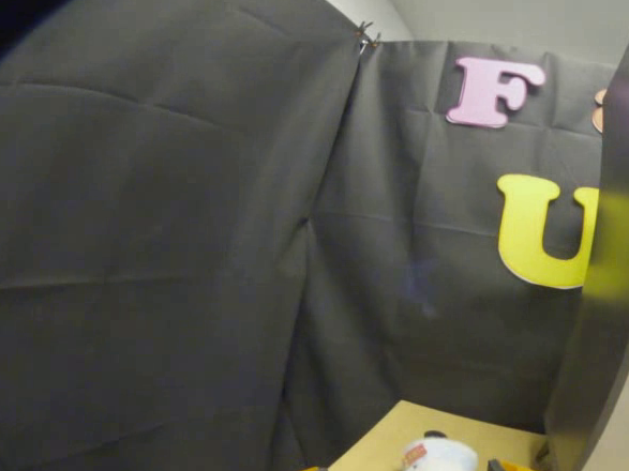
Pick the farther one: pixel [389, 338] or pixel [597, 274].
pixel [389, 338]
How far off is pixel [478, 309] from whoever took this picture in cm? Number only.
77.8
Depth check: is pixel [342, 422] in front of pixel [605, 466] from the camera's point of view? Return a boolean.
false
Please tell me the depth of pixel [144, 358] as seen from the camera. [cm] Number only.
62.1
Say the depth of pixel [215, 317]. [cm] Number only.
76.4
What's the length of the vector from pixel [605, 466] to pixel [215, 317] in cm? Number only.
83.3
